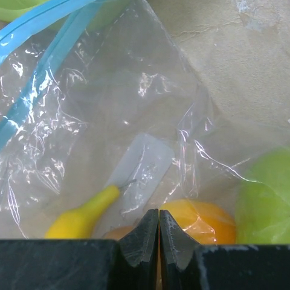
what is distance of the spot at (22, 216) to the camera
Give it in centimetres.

Depth: 27.6 centimetres.

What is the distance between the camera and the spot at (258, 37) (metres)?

The spot at (258, 37) sits about 0.198 metres away.

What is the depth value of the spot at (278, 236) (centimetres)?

That's 13.4 centimetres.

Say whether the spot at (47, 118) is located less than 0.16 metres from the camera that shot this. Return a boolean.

False

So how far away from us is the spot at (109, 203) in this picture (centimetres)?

I'd say 21.9 centimetres.

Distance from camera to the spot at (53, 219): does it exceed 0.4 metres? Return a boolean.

False

